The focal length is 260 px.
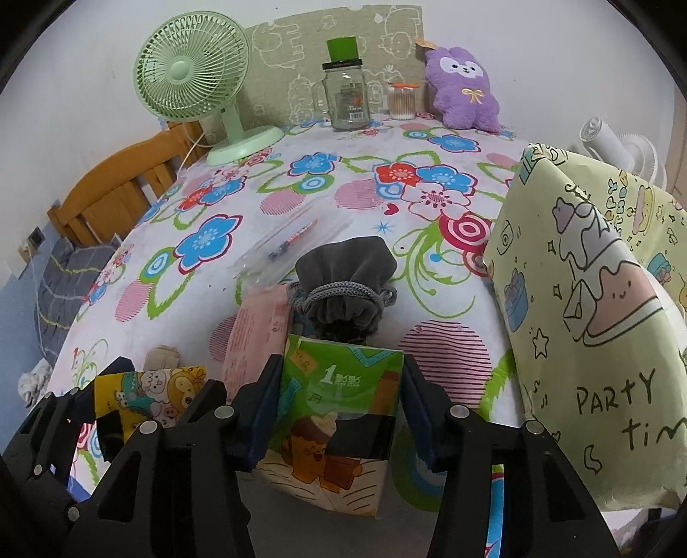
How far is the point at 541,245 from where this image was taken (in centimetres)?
8.9

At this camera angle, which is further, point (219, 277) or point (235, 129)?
point (235, 129)

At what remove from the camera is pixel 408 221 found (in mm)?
216

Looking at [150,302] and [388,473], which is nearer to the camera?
[388,473]

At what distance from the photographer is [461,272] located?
0.173 meters

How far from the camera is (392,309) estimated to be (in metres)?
0.163

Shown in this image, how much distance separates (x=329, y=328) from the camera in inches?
5.22

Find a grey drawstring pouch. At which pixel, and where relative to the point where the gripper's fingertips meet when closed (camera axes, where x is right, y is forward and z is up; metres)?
(344, 279), offset (0.000, 0.005, 0.044)

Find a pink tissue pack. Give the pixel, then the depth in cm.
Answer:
(258, 335), 15.4 cm

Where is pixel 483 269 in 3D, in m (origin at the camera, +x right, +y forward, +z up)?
(0.103, 0.172, 0.018)

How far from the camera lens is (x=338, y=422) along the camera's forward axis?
92mm

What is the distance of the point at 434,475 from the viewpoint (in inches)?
3.86

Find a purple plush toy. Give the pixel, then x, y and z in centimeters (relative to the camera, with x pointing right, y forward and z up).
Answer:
(466,88), at (22.8, 33.3, 37.6)

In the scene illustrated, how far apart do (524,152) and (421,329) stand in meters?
0.115

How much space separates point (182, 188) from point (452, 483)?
20.47 inches

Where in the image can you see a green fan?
(193, 73)

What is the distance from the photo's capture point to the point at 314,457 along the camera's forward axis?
0.085 metres

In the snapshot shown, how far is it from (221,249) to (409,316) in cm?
18.5

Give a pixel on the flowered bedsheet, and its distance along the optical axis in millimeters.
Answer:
(326, 206), 250 millimeters

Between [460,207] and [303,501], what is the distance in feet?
0.838

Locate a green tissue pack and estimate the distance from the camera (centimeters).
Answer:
[344,412], 9.4 centimeters

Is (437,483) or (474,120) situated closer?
(437,483)

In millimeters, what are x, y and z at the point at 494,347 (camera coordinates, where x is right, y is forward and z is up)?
(90, 134, -31)
